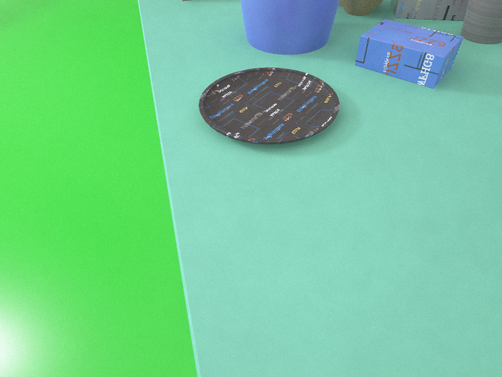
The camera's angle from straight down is 45 degrees.
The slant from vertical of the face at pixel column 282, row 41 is 9 degrees.
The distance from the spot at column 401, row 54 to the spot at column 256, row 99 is 17.0 cm.
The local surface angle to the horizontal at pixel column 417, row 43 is 0 degrees.
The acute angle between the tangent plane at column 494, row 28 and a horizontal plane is 83 degrees.
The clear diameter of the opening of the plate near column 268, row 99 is 13.5 cm.
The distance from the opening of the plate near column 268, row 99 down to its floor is 0.8 cm.
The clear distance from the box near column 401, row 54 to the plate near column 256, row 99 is 7.2 cm.
